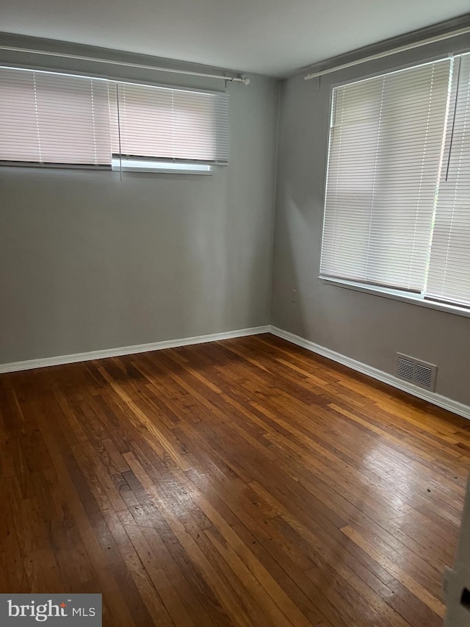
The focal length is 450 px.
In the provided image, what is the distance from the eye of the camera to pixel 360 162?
362 centimetres

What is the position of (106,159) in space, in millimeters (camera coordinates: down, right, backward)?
(-1241, -1042, -3680)

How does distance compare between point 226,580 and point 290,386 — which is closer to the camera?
point 226,580

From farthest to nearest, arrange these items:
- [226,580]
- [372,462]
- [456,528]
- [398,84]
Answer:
[398,84] → [372,462] → [456,528] → [226,580]

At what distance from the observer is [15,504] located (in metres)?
2.08

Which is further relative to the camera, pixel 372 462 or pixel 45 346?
pixel 45 346

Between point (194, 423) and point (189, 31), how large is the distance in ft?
8.53

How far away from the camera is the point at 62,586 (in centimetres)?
164

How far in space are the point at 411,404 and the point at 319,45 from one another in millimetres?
2691

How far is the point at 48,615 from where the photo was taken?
1544 mm

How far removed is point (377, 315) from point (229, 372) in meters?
1.28

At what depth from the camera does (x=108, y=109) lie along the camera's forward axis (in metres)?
3.61

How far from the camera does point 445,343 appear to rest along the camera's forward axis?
313 cm

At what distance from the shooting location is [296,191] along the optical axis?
435 cm

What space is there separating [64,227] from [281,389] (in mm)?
2143

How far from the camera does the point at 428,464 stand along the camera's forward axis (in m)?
2.50

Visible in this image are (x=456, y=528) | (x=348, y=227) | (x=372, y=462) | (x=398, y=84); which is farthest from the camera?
(x=348, y=227)

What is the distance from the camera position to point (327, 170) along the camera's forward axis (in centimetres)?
396

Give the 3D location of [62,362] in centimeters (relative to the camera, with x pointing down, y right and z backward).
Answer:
(41, -145, -382)

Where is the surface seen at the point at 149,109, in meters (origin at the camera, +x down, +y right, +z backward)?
(-1.69, -0.71, -3.79)

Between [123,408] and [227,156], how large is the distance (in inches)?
99.3

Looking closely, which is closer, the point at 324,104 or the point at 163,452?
the point at 163,452

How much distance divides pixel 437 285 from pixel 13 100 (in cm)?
330
